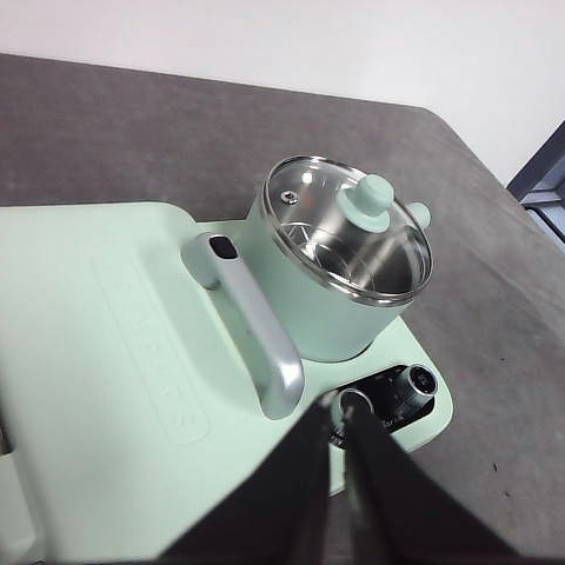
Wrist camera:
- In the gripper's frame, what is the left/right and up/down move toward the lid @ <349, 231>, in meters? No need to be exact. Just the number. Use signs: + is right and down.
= 0.01, 0.04
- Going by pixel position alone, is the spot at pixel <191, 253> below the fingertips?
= no
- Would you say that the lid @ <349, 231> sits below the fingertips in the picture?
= no
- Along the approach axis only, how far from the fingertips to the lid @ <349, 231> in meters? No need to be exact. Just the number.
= 0.32
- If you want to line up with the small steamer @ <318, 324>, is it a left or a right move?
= left
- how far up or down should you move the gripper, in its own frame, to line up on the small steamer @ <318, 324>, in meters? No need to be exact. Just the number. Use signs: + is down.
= 0.10
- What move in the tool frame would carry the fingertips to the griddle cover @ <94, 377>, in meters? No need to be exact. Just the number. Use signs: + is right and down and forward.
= -0.14, 0.09, 0.17
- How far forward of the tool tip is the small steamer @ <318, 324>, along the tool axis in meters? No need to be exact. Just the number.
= 0.27
